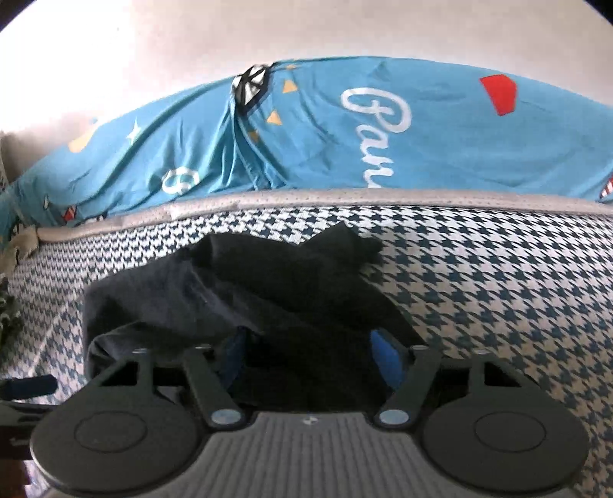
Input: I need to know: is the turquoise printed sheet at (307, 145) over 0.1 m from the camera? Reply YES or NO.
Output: YES.
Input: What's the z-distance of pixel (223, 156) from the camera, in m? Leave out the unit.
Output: 0.34
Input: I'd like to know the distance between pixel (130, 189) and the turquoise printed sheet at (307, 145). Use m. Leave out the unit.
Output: 0.30
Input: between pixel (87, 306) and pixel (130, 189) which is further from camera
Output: pixel (130, 189)
